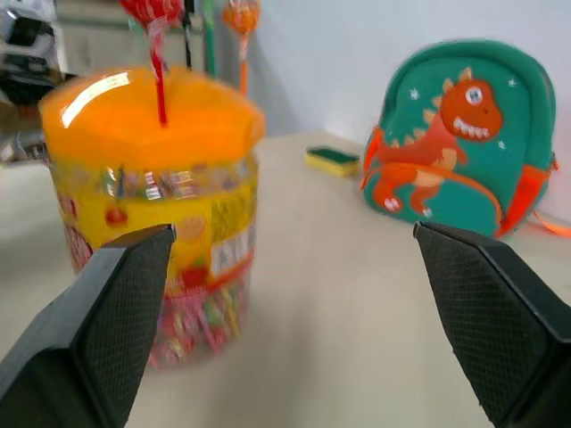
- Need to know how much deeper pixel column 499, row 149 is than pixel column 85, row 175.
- Around 25.7 cm
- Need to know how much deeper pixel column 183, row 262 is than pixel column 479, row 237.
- Around 13.0 cm
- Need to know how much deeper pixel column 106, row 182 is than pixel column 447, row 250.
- Around 9.3 cm
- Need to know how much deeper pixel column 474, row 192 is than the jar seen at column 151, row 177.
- Around 27.5 cm
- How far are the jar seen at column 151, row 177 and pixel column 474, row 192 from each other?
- Around 42.0 cm
